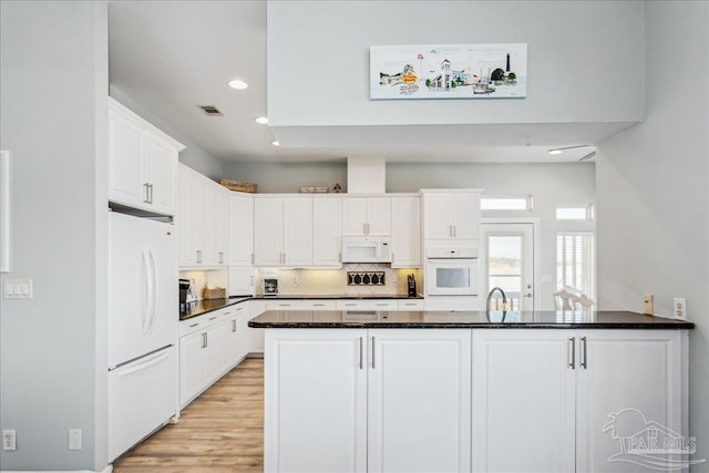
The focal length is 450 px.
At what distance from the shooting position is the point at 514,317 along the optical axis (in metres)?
2.62

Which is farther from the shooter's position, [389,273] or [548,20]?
[389,273]

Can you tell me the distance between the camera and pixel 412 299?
5.89 m

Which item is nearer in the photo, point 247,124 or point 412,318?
point 412,318

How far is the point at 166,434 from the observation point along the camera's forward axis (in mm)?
3447

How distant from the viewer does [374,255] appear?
6.21 m

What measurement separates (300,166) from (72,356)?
465 cm

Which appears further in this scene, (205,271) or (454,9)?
(205,271)

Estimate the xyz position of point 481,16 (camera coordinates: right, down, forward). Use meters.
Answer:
(0.73, -1.27, 2.58)

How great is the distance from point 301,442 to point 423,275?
3.80m

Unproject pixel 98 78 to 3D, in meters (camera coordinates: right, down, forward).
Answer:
(-1.51, -0.93, 2.63)

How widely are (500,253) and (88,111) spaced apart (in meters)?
5.74

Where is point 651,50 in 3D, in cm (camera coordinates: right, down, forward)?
(169, -106, 254)

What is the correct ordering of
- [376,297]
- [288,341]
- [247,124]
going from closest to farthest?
[288,341] < [247,124] < [376,297]

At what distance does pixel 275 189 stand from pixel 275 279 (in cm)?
136

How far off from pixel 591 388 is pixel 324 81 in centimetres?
226

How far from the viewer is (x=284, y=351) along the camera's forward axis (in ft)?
8.00

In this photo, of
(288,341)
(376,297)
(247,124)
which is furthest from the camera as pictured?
(376,297)

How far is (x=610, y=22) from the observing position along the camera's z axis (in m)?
2.59

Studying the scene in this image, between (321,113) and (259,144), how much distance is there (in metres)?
3.37

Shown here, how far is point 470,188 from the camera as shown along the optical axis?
6.47 m

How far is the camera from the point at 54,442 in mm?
2559

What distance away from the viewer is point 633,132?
273 centimetres
